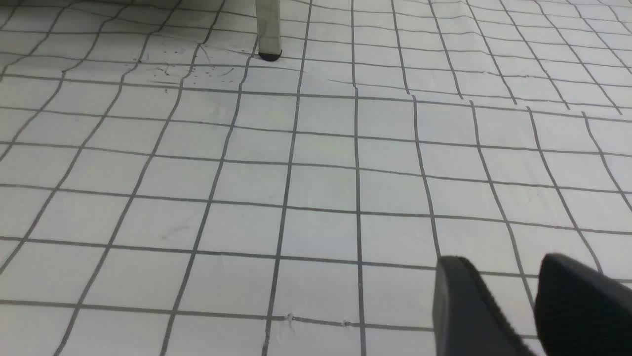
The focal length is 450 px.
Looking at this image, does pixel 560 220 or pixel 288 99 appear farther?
pixel 288 99

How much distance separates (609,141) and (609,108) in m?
0.055

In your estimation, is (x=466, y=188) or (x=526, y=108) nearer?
(x=466, y=188)

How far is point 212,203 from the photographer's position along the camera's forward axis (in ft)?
0.959

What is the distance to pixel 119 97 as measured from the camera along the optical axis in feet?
1.191

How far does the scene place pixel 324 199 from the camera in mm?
303

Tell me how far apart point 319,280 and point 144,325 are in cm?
9.6

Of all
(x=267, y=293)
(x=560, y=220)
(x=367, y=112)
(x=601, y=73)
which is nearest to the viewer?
(x=267, y=293)

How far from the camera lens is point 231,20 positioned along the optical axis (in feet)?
1.551

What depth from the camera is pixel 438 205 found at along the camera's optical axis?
30.6cm

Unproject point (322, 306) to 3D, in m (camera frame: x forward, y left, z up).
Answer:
(0.246, -0.004, -0.068)

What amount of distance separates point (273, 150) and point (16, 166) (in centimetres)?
17.2

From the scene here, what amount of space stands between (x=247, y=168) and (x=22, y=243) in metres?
0.141

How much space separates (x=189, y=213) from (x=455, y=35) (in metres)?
0.358

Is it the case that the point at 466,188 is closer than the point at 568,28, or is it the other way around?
the point at 466,188

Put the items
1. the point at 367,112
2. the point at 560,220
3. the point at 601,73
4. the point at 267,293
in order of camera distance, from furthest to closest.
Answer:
the point at 601,73
the point at 367,112
the point at 560,220
the point at 267,293

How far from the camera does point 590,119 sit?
395mm

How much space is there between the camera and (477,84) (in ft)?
1.376

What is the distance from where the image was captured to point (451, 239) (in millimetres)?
286

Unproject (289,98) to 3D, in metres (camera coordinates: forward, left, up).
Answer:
(0.381, 0.022, 0.072)

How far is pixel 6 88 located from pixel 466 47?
0.425 m

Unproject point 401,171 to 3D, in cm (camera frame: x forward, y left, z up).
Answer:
(32.7, -6.3, 0.8)

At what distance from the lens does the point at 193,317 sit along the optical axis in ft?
0.773
